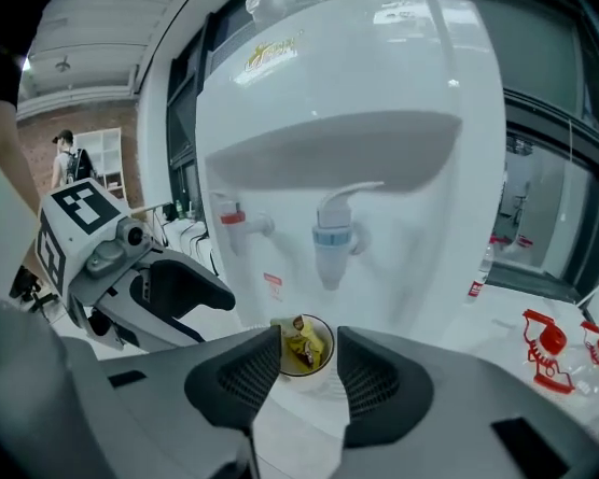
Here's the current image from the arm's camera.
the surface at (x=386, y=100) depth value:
8 cm
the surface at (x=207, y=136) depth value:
17 cm
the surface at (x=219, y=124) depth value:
15 cm
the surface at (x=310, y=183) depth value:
15 cm
